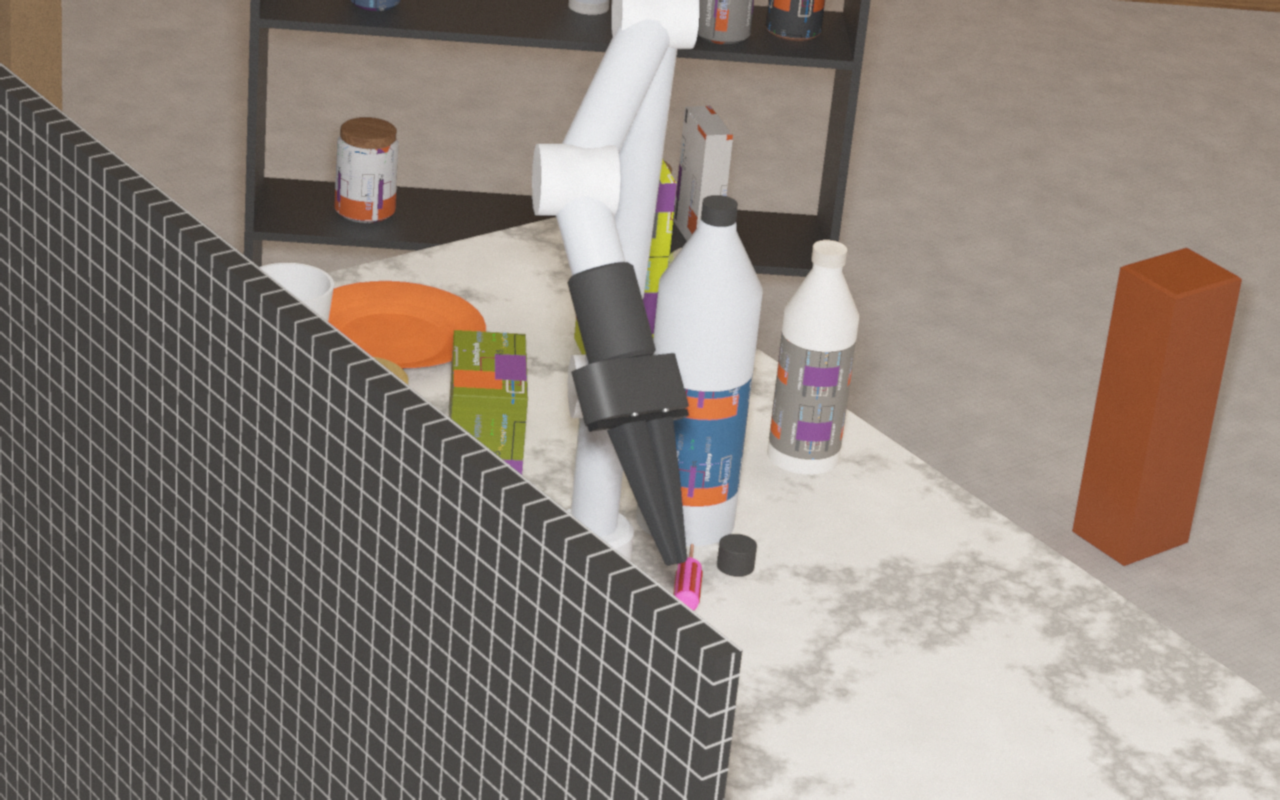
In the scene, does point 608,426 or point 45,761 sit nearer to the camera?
point 608,426

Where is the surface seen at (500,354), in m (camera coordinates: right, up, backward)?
(-0.126, 0.041, -2.759)

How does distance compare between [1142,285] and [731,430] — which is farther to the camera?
[1142,285]

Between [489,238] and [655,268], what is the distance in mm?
326

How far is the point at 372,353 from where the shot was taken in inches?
114.29

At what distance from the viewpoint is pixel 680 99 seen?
5.322 meters

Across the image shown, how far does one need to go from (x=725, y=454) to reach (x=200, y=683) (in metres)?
0.528

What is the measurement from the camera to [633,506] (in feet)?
8.878

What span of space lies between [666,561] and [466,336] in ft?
2.036

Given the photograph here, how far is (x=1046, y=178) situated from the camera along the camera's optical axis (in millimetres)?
5164

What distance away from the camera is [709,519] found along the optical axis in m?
2.647

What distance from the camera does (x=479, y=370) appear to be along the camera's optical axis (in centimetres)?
273.0

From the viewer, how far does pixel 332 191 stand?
4154mm

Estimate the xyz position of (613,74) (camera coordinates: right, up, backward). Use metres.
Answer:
(-0.020, 0.243, -2.271)

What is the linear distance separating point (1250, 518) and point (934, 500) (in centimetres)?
157.3

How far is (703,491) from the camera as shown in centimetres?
263.0

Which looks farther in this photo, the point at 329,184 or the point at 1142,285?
the point at 329,184
